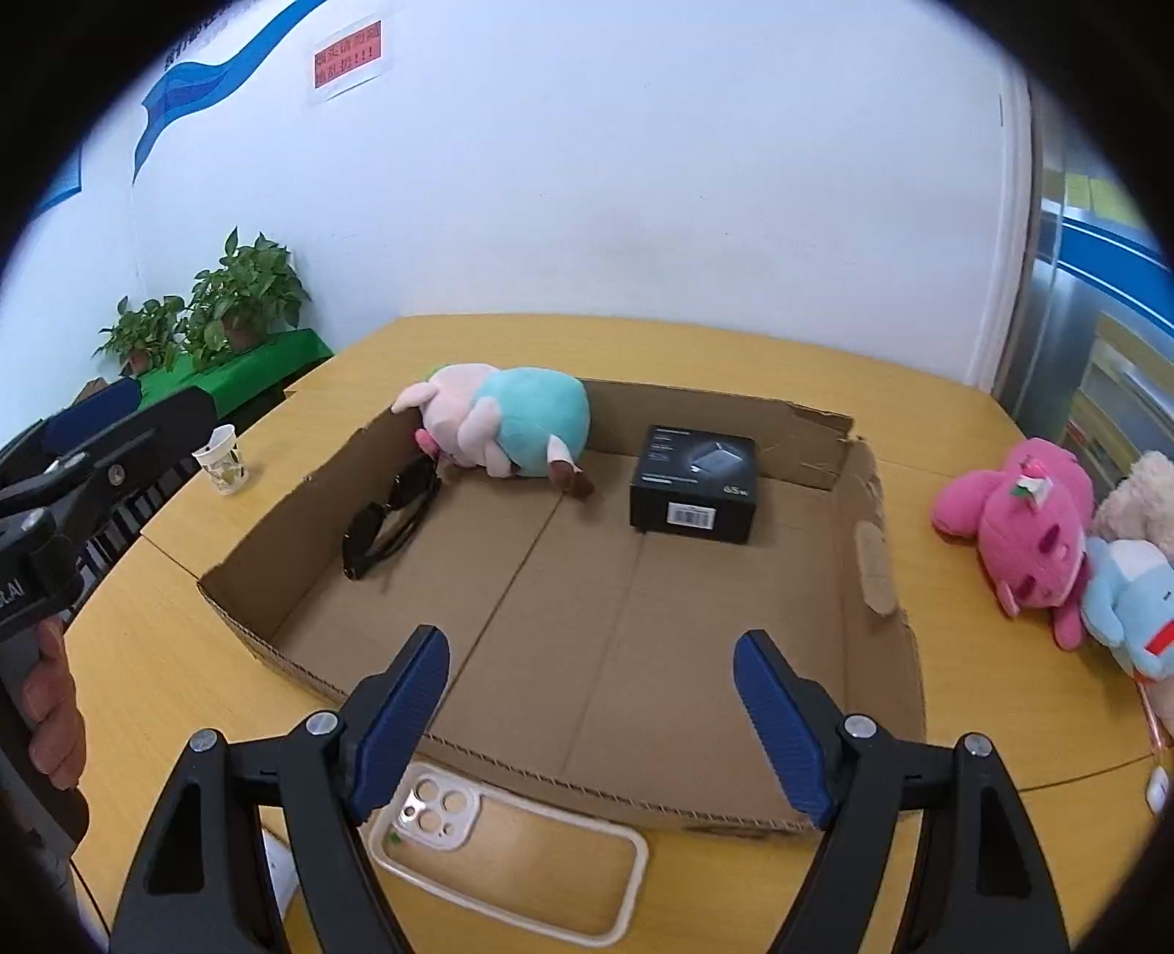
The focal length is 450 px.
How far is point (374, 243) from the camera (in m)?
0.87
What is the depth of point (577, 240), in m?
0.78
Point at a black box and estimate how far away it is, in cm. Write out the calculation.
Pixel: (695, 481)
Opposite edges: (633, 475), (756, 491)
Size in the image = sqrt((756 - 633)^2 + (491 - 475)^2) = 124 px
Physical size ≈ 10.0 cm
Depth = focal length * physical size / size in the image = 450 * 10.0 / 124 = 36.3 cm
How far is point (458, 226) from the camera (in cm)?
80.6
